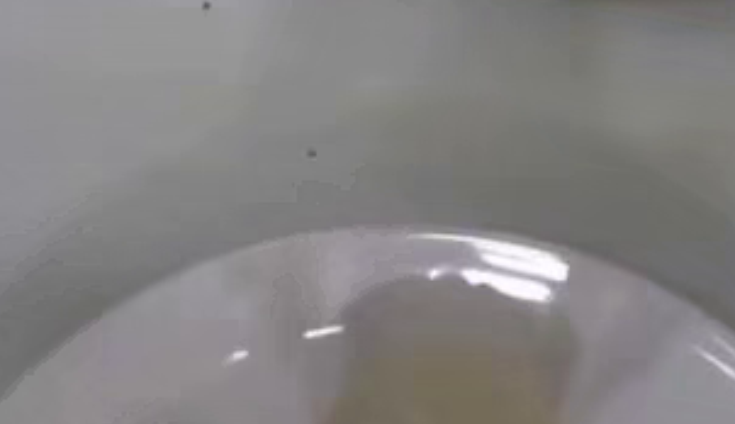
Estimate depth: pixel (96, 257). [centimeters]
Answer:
26.2 cm
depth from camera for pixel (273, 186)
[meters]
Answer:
0.265 m
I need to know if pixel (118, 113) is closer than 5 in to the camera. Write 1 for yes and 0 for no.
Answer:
0
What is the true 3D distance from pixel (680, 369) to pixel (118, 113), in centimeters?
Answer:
19.5 cm
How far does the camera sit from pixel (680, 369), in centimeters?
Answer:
23.6 cm
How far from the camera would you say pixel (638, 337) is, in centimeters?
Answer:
23.8 cm
